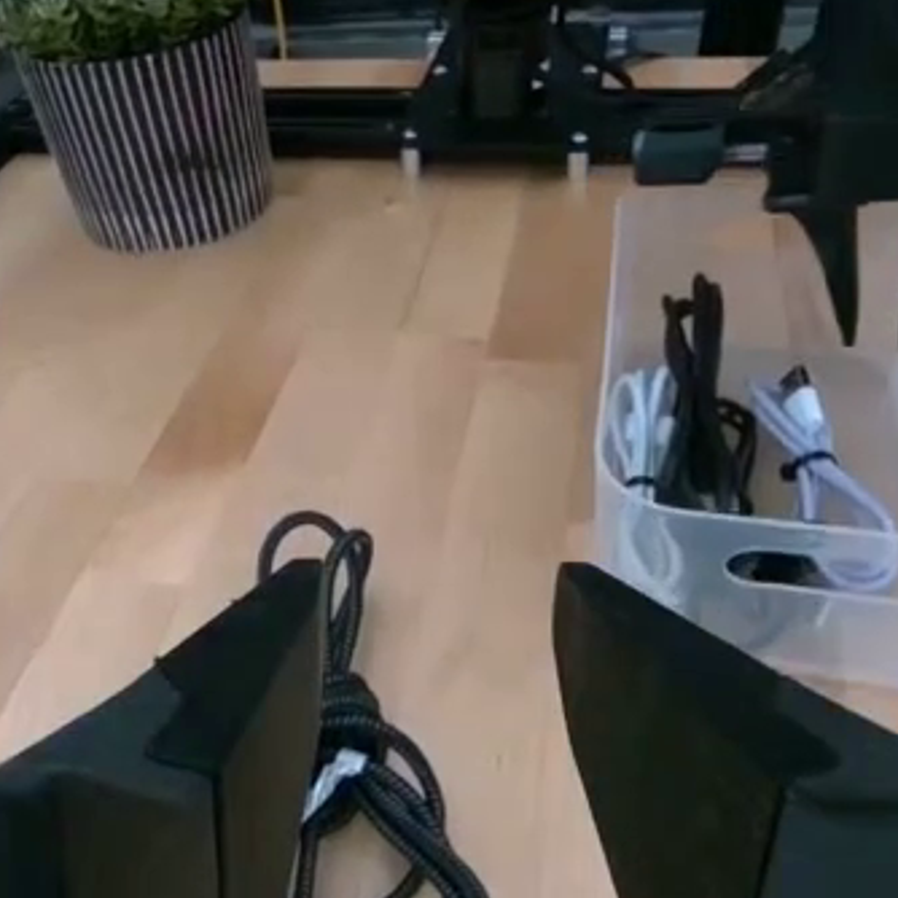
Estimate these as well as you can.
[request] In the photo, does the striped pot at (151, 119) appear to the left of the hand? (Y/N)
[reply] Y
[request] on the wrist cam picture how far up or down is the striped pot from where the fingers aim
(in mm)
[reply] 65 mm up
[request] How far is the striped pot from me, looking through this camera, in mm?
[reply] Approximately 479 mm
